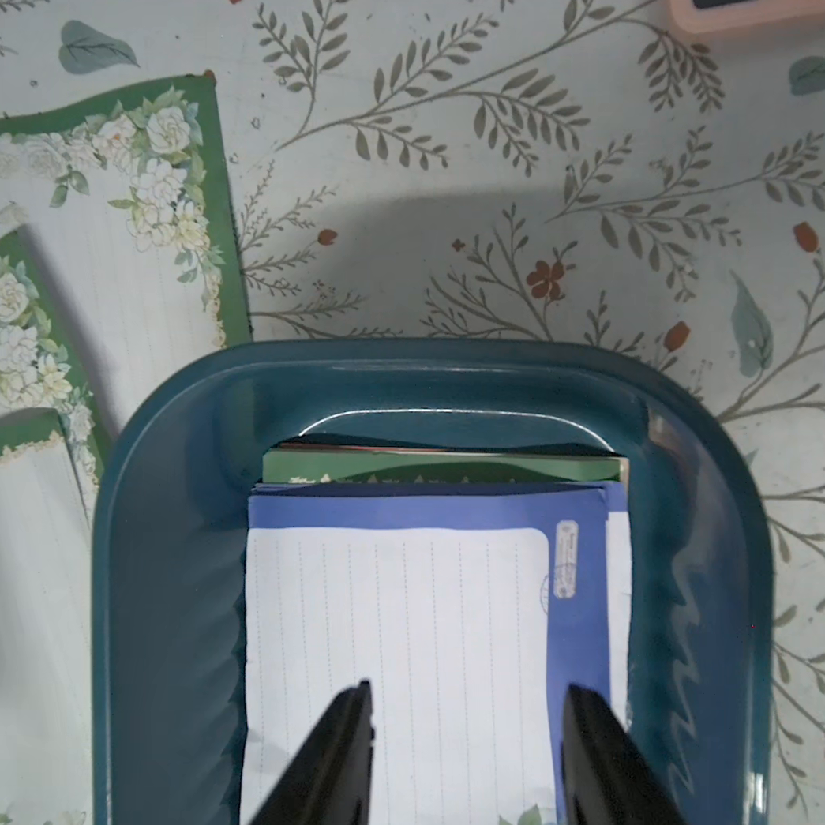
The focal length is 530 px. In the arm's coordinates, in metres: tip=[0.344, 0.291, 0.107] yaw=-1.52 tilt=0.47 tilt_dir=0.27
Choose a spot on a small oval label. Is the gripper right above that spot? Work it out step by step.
Small oval label: at (565, 557)
Where the gripper would land: (504, 581)
Offset right in the picture ≈ 0.019 m
Offset up in the picture ≈ 0.007 m
Picture right, in the arm's axes = (cos(yaw), sin(yaw)) = (cos(-1.52), sin(-1.52)) = (0.051, -0.999)
Picture up, in the arm's axes = (-sin(yaw), cos(yaw)) = (0.999, 0.051)
Move = offset right × picture right + offset up × picture up = 0.019 × (0.051, -0.999) + 0.007 × (0.999, 0.051) = (0.008, -0.019) m
New position = tip + move = (0.344, 0.291) + (0.008, -0.019) = (0.352, 0.272) m
Distance to move = √(0.008² + (-0.019)²) = 0.021 m
Lined up (within 0.02 m)? 0.021 ≥ 0.02, so no
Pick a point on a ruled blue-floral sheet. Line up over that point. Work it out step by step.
Ruled blue-floral sheet: at (395, 648)
Where the gripper would land: (504, 581)
Offset right in the picture ≈ -0.036 m
Offset up in the picture ≈ -0.022 m
Picture right, in the arm's axes = (cos(yaw), sin(yaw)) = (cos(-1.52), sin(-1.52)) = (0.051, -0.999)
Picture up, in the arm's axes = (-sin(yaw), cos(yaw)) = (0.999, 0.051)
Move = offset right × picture right + offset up × picture up = -0.036 × (0.051, -0.999) + (-0.022) × (0.999, 0.051) = (-0.024, 0.035) m
New position = tip + move = (0.344, 0.291) + (-0.024, 0.035) = (0.320, 0.326) m
Distance to move = √((-0.024)² + 0.035²) = 0.042 m
Lined up before moving (within 0.02 m)? 0.042 ≥ 0.02, so no
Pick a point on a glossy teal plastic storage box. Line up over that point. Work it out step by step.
Glossy teal plastic storage box: at (166, 609)
Where the gripper would land: (504, 581)
Offset right in the picture ≈ -0.093 m
Offset up in the picture ≈ -0.001 m
Picture right, in the arm's axes = (cos(yaw), sin(yaw)) = (cos(-1.52), sin(-1.52)) = (0.051, -0.999)
Picture up, in the arm's axes = (-sin(yaw), cos(yaw)) = (0.999, 0.051)
Move = offset right × picture right + offset up × picture up = -0.093 × (0.051, -0.999) + (-0.001) × (0.999, 0.051) = (-0.006, 0.093) m
New position = tip + move = (0.344, 0.291) + (-0.006, 0.093) = (0.338, 0.384) m
Distance to move = √((-0.006)² + 0.093²) = 0.093 m
Lined up before moving (within 0.02 m)? 0.093 ≥ 0.02, so no
